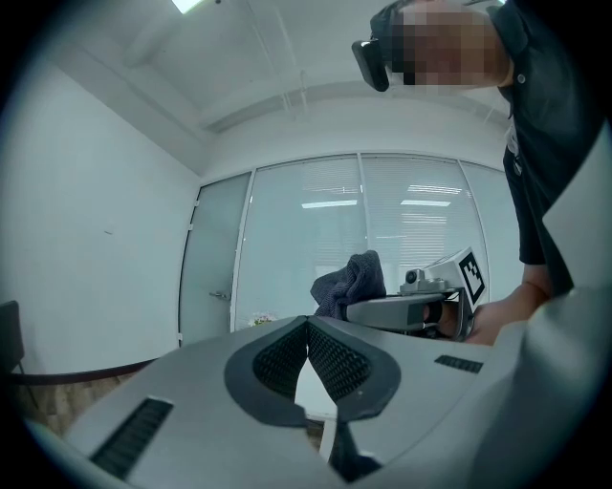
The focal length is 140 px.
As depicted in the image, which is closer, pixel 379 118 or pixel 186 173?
pixel 379 118

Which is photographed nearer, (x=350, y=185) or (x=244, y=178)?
(x=350, y=185)

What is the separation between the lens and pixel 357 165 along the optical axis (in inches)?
44.88

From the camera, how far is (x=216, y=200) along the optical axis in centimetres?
149.3

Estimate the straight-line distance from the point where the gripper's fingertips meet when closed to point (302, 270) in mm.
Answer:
971

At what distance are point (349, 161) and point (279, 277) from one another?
117.3 centimetres

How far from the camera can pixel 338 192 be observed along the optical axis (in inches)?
44.42

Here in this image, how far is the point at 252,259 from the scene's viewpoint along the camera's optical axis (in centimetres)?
120.4

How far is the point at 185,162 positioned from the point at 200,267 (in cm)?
140.8

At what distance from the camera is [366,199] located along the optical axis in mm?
1054

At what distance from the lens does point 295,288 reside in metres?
1.055

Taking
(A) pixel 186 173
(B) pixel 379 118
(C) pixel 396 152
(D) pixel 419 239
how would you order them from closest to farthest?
1. (D) pixel 419 239
2. (C) pixel 396 152
3. (B) pixel 379 118
4. (A) pixel 186 173

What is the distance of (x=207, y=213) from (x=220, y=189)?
32.0cm

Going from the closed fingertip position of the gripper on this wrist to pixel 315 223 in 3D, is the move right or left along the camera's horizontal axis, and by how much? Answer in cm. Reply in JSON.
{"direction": "right", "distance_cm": 6.7}

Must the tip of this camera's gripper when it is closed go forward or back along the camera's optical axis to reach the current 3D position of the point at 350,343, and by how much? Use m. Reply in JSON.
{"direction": "back", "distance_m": 0.044}

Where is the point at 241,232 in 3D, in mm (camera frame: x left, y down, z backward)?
(594, -126, -1276)

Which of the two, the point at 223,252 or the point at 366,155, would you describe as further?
the point at 223,252

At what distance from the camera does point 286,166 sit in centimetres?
133.3

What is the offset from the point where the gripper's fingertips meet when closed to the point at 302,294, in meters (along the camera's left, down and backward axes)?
(0.029, 0.304, -0.922)

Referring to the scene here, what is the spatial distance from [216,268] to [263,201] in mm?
806

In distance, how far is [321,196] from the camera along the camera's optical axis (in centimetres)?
116.2

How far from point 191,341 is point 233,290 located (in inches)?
38.53

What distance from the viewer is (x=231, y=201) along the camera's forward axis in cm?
141.4

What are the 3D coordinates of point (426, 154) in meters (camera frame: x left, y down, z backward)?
(-1.128, -0.864, -0.985)

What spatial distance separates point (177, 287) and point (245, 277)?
1048mm

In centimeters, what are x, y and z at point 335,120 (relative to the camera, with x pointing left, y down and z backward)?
(-33.4, -141.7, -131.4)

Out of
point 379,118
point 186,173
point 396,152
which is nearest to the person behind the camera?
point 396,152
